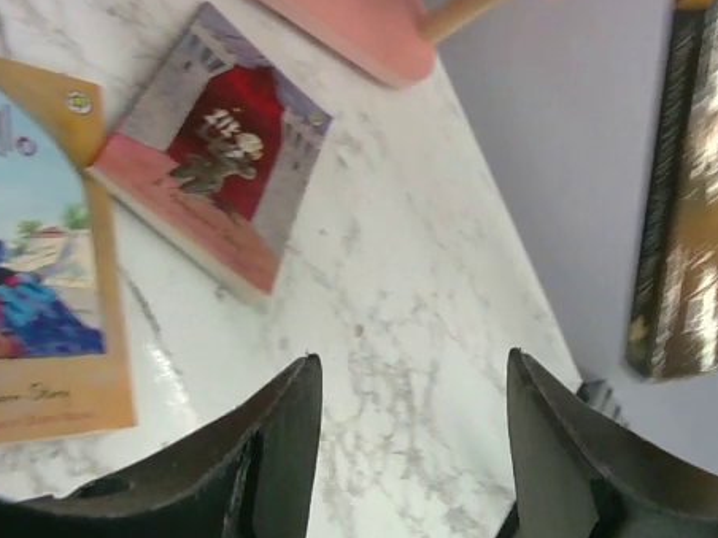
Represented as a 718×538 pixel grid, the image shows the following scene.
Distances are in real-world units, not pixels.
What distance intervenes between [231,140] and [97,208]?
0.391 ft

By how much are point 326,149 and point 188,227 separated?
0.187 metres

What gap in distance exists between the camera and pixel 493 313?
2.176ft

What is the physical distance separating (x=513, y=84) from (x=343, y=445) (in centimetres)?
53.4

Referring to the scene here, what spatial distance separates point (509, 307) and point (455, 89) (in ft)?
0.990

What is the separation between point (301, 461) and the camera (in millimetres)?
120

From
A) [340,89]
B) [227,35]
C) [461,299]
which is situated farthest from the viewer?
[461,299]

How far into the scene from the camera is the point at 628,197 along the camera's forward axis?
74.9 cm

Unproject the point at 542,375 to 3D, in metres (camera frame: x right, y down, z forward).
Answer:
(0.037, 0.022, 0.122)

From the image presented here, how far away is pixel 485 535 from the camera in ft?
1.745

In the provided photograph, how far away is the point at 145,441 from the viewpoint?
340 millimetres

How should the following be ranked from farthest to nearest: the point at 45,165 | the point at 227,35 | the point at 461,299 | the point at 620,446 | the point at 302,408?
1. the point at 461,299
2. the point at 227,35
3. the point at 45,165
4. the point at 302,408
5. the point at 620,446

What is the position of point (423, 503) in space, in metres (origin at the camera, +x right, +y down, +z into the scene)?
(0.051, 0.187, 0.486)

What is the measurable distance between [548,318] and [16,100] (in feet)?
2.010

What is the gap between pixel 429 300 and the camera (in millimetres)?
580

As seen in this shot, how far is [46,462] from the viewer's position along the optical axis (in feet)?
0.994

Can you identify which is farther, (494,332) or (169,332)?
(494,332)

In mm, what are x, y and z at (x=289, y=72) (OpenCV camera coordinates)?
(-57, -164, 534)

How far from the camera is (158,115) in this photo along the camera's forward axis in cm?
40.2

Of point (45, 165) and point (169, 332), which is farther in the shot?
point (169, 332)

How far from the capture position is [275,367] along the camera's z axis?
1.385 ft

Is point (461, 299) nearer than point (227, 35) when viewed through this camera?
No

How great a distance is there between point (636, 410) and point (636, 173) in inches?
13.33
